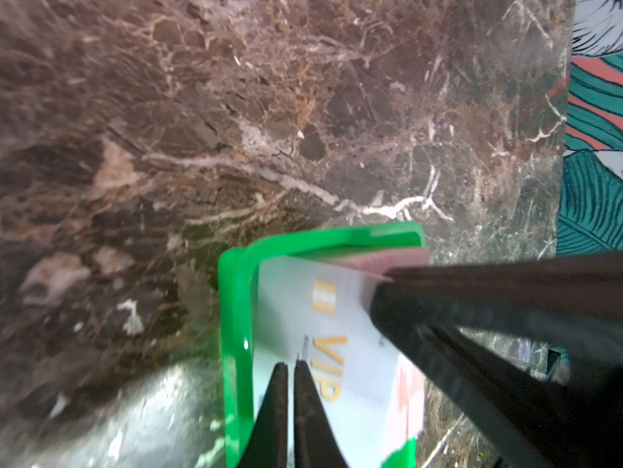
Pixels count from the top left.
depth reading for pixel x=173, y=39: 8.7 cm
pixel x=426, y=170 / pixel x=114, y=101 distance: 19.1 cm
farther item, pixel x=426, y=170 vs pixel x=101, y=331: pixel x=426, y=170
